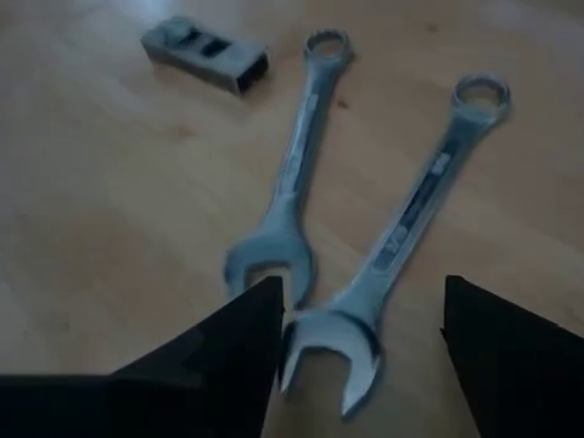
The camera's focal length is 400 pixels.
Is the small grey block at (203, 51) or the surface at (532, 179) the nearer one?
surface at (532, 179)
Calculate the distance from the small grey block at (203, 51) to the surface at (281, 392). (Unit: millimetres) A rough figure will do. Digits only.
158
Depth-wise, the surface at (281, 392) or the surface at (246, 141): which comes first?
surface at (281, 392)
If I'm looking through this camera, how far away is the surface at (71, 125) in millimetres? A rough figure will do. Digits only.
192
